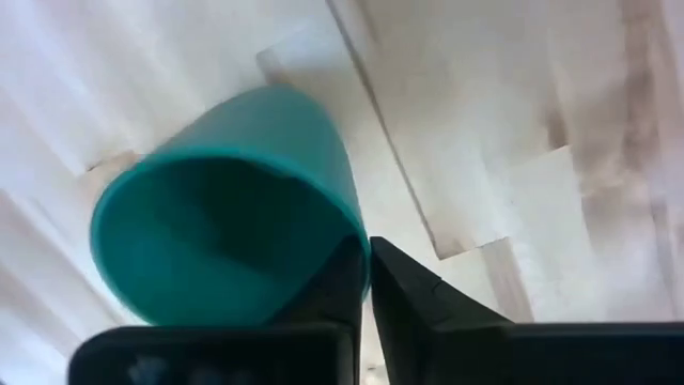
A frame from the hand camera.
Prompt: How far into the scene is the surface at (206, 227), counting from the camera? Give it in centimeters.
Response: The camera sees the surface at (206, 227) at a depth of 14.2 centimeters.

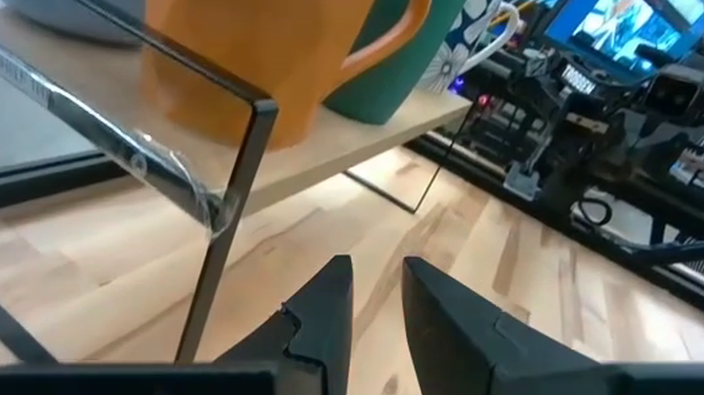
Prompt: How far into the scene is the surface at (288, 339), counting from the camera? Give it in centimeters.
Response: The camera sees the surface at (288, 339) at a depth of 6.4 centimeters.

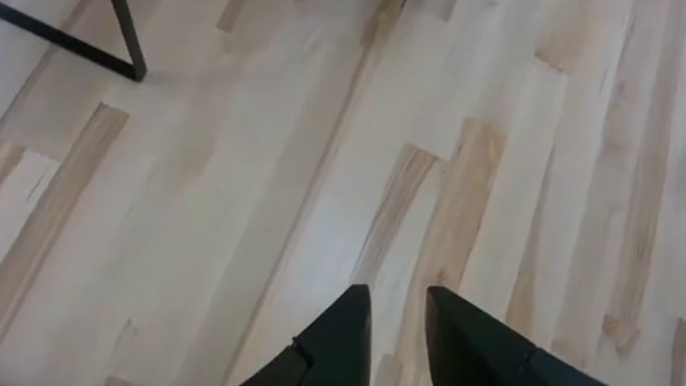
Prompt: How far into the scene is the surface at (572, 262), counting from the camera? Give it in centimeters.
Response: The camera sees the surface at (572, 262) at a depth of 40.5 centimeters.

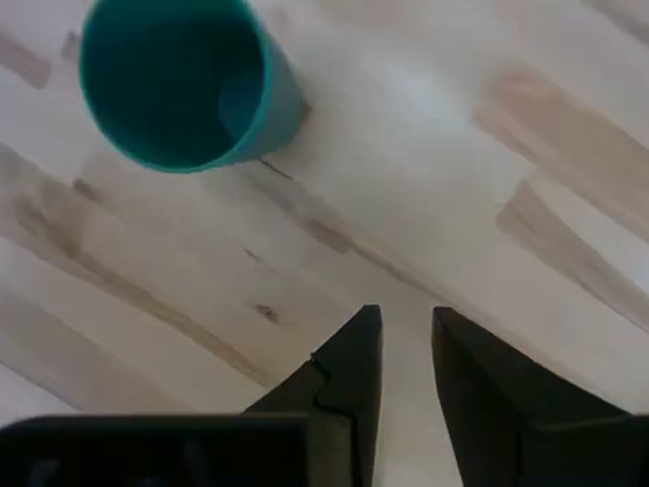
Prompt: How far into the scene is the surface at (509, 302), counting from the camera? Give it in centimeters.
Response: The camera sees the surface at (509, 302) at a depth of 28.1 centimeters.

